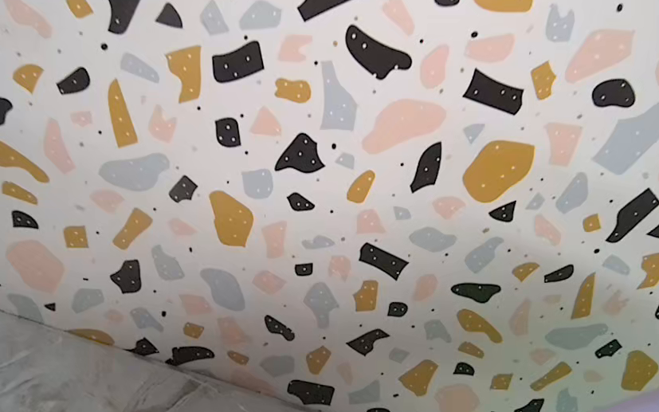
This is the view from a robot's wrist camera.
<question>Say the depth of point (347, 200).</question>
<answer>around 51.4 centimetres</answer>
<question>Which of these two is further from the camera: point (402, 13), point (422, 290)?</question>
<answer>point (422, 290)</answer>
<question>Guess how far point (11, 362) is from the lens.</question>
<answer>around 49.0 centimetres</answer>
<question>How far away from the viewer does point (99, 143) sit?</question>
<answer>around 46.6 centimetres</answer>
<question>Distance of point (288, 268) from camera < 77 centimetres? Reply YES or NO.</question>
<answer>YES</answer>
<question>Find the real distance, not the image one, between point (402, 13) and point (422, 290).</question>
<answer>around 27.0 centimetres</answer>
